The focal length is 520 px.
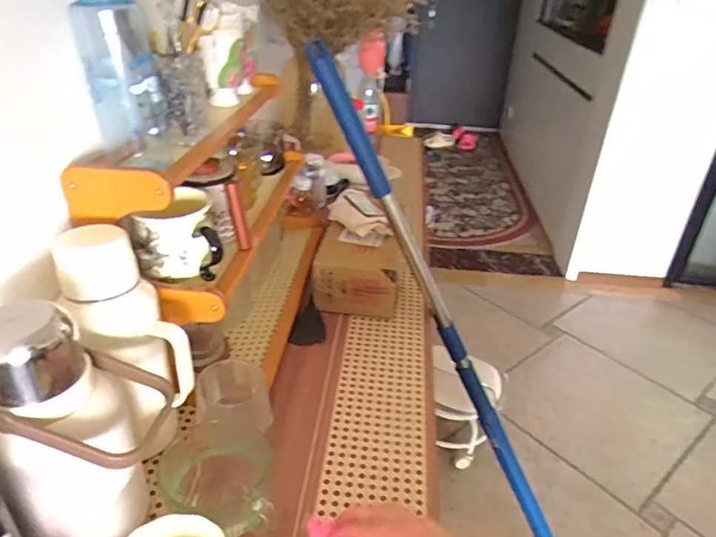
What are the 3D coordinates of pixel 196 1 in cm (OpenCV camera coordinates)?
(-17.0, -28.1, 54.6)

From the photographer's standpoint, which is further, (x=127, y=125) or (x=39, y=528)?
(x=127, y=125)

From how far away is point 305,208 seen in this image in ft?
3.279

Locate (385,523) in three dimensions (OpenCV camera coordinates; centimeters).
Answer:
(2.4, 22.3, 45.4)

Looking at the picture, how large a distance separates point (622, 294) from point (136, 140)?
6.227 feet

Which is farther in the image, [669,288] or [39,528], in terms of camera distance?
[669,288]

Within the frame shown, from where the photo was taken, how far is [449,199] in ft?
8.595

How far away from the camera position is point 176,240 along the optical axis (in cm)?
55.4

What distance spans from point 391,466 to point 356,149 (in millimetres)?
393

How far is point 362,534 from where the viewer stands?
0.453m

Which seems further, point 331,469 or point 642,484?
point 642,484

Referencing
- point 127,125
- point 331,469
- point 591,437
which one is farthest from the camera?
point 591,437

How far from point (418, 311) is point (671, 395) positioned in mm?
1203

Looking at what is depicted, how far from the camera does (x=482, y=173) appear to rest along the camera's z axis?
2.791 m

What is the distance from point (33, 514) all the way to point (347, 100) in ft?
1.729

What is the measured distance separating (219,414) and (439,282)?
1582 mm

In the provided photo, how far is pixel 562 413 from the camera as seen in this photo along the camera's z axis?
159.9cm

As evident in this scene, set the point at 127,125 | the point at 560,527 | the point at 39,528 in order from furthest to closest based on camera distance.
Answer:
1. the point at 560,527
2. the point at 127,125
3. the point at 39,528

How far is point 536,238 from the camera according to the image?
226.1cm

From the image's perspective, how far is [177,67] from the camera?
54.2 cm

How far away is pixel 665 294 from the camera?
1.901 metres

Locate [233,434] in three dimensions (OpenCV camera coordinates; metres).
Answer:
(-0.126, 0.168, 0.527)

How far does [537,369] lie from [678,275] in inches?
26.60
